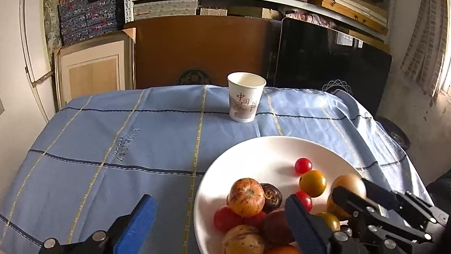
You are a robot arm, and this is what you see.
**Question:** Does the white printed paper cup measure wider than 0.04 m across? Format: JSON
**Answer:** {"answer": true}

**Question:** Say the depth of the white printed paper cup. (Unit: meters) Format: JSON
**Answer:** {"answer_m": 0.340}

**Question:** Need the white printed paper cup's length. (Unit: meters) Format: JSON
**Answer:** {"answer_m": 0.106}

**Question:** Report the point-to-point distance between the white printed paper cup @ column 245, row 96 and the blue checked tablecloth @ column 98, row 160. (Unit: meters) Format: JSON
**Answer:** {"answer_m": 0.286}

